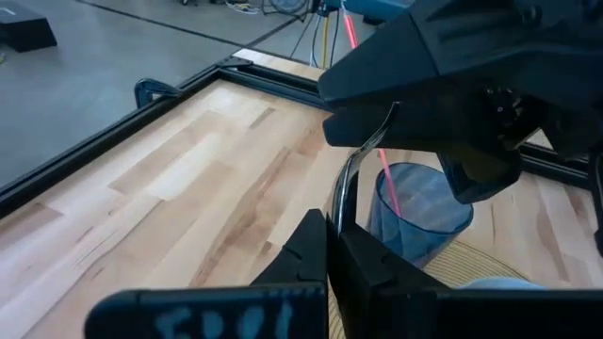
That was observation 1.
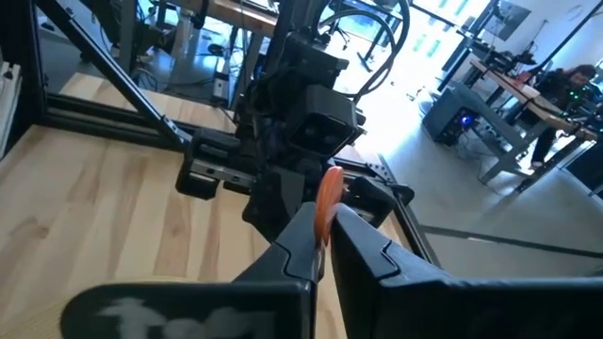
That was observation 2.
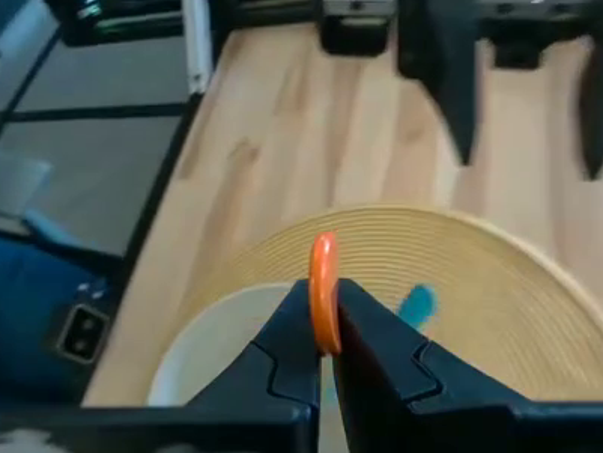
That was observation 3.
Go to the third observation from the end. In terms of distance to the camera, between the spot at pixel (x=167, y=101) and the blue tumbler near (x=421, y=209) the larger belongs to the spot at pixel (x=167, y=101).
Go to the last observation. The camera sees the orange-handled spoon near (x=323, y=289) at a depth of 8.8 centimeters.
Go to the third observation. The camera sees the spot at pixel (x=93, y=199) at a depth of 172.3 centimeters.
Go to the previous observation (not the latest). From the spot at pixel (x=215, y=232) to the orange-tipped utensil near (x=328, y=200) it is 43.7 centimeters.
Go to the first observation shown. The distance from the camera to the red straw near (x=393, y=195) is 29.9 centimeters.
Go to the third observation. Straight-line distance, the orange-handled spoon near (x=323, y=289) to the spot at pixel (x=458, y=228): 34.4 centimeters.
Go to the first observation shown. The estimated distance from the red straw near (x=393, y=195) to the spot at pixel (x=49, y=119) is 220.6 centimeters.
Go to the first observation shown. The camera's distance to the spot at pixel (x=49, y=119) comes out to 178.6 centimeters.
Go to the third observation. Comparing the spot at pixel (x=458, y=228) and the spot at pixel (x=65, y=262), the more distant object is the spot at pixel (x=65, y=262).
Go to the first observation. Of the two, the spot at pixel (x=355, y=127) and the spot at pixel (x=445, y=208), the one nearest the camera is the spot at pixel (x=355, y=127).
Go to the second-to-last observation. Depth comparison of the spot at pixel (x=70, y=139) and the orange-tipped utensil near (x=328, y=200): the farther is the spot at pixel (x=70, y=139).
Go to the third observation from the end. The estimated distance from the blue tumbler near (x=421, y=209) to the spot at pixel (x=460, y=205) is 4.4 centimeters.
